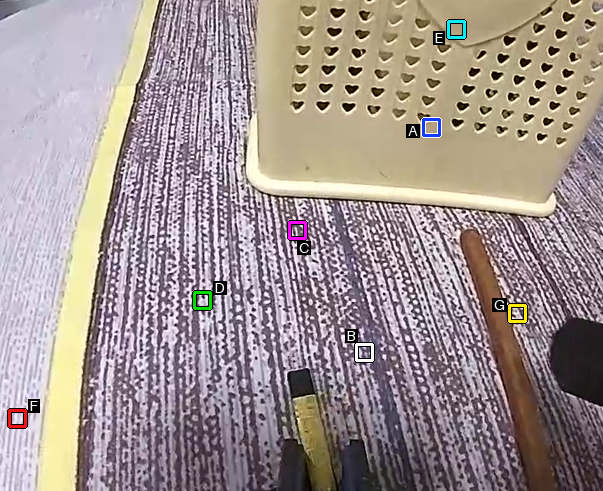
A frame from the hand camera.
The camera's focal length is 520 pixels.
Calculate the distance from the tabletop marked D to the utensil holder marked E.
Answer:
approximately 0.118m
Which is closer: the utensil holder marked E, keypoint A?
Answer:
the utensil holder marked E
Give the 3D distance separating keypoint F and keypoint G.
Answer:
approximately 0.162m
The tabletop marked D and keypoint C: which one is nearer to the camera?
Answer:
the tabletop marked D
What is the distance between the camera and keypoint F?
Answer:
approximately 0.125m
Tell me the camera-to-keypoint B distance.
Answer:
approximately 0.151m
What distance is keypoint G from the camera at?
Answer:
approximately 0.168m
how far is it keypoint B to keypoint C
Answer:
approximately 0.055m
